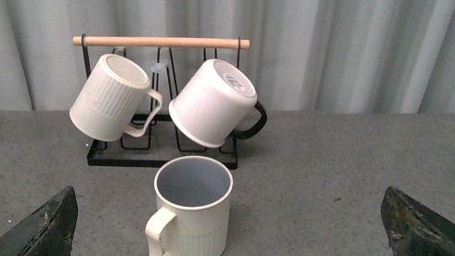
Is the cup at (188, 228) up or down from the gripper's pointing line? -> down
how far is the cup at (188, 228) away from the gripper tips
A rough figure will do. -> 11 in
